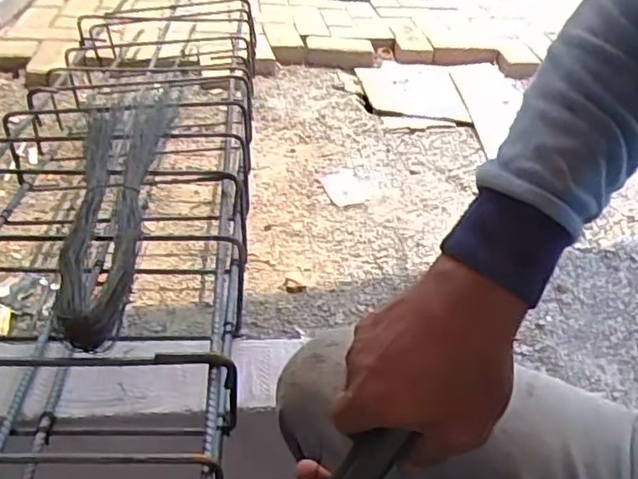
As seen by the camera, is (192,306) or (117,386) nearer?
(117,386)

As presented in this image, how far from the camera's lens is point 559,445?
0.456 m

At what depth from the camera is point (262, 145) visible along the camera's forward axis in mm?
1477

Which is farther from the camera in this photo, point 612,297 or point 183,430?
point 612,297

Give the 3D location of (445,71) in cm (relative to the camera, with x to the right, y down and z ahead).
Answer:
(38.3, -50.8, 189.8)

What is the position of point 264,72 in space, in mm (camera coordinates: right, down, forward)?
(-156, -481, 1807)

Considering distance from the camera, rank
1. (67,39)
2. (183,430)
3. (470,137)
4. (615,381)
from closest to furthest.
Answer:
(183,430), (615,381), (470,137), (67,39)

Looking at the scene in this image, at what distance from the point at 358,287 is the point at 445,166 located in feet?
1.604

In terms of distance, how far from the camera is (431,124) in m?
1.610

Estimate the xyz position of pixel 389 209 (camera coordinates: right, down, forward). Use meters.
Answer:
(0.145, -0.062, 1.294)

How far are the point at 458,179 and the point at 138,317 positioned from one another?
0.764 m

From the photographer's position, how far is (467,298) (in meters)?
0.311

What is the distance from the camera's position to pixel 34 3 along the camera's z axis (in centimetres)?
205.8

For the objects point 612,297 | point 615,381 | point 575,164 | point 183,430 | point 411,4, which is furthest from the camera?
point 411,4

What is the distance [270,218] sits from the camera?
4.105 ft

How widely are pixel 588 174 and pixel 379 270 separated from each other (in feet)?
2.737

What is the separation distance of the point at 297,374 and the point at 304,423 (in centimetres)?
4.2

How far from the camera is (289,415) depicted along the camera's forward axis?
0.540 m

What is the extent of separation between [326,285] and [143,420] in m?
0.524

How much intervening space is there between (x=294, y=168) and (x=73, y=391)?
872mm

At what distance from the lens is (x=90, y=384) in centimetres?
63.9

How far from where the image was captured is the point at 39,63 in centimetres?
166.8

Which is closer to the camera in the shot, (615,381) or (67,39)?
(615,381)
